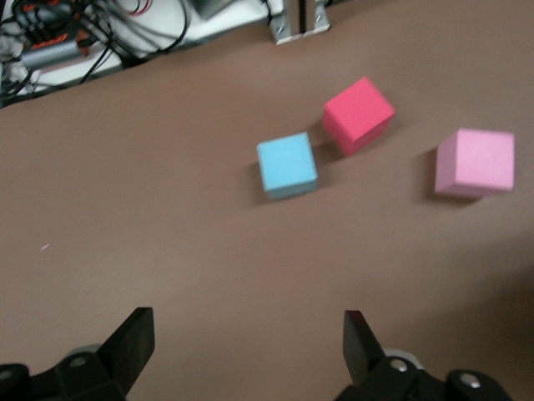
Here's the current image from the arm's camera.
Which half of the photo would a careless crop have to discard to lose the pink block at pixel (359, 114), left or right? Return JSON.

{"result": "right"}

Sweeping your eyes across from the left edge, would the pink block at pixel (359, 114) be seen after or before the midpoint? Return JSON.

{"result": "after"}

